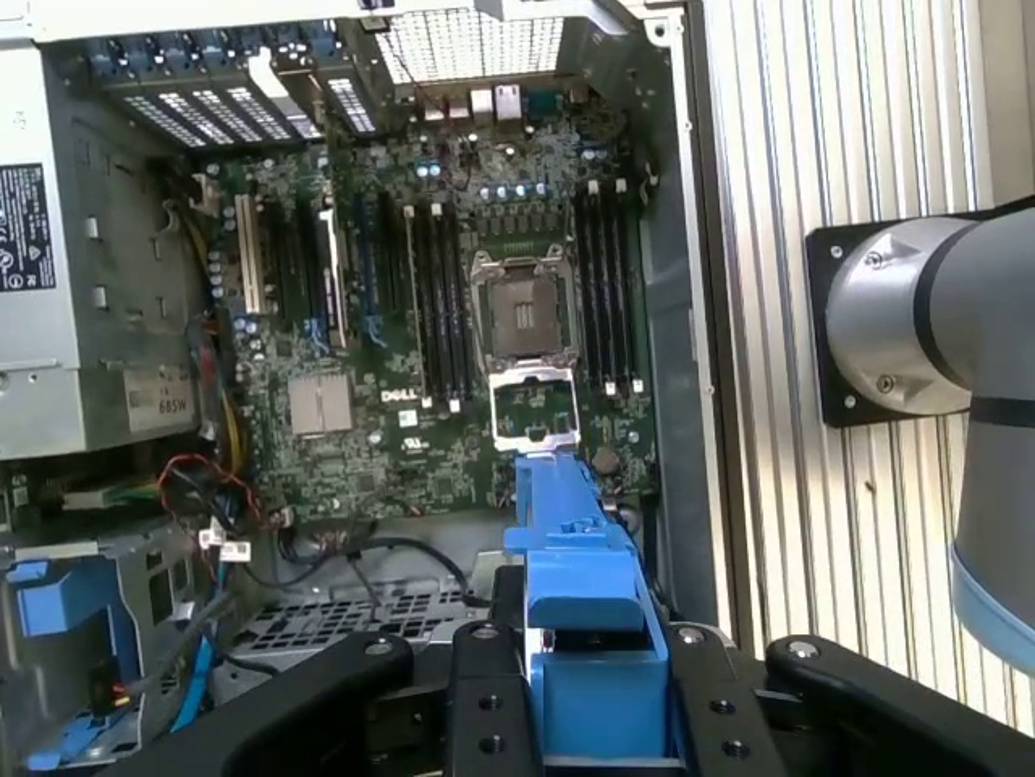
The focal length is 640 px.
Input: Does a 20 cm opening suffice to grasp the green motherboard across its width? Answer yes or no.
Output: No.
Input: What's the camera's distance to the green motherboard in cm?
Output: 48.2
